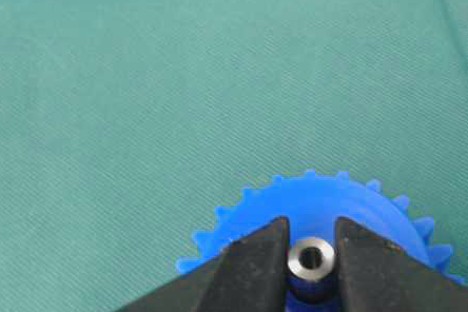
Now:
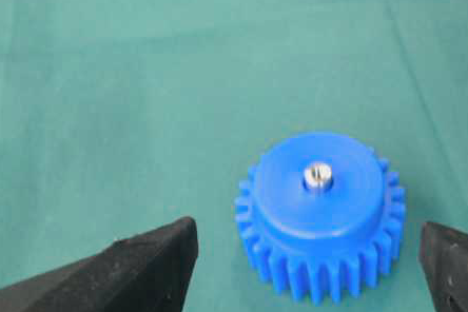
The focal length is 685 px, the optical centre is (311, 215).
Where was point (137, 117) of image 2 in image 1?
[25, 119]
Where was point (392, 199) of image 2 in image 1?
hidden
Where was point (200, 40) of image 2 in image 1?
out of view
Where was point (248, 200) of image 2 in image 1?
hidden
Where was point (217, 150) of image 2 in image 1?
[150, 179]
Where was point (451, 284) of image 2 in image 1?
on the gripper
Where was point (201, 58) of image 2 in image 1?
[130, 20]
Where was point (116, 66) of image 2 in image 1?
out of view
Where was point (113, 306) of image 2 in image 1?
on the gripper
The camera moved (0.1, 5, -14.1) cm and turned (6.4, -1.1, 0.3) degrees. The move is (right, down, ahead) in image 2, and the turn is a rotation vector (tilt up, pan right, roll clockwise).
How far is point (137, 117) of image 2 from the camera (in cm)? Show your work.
In image 1: (25, 119)
Lens distortion: small
Without the rotation = (25, 119) rotated by (-6.4, 1.1, -0.3) degrees = (43, 198)
Parallax in x = 43 - 137 = -94 px
Pixels from centre = 43 - 311 = -268 px
Depth = (focal length * move right - pixels from centre * move ahead) / parallax = (685 * 0.1 - (-268) * (-14.1)) / (-94) = (68.5 - 3778.8) / (-94) = -3710.3 / (-94) = 39.5 cm
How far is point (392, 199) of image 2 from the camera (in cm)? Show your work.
In image 1: hidden, so can't triangulate
Estimated depth ≈ 31.7 cm
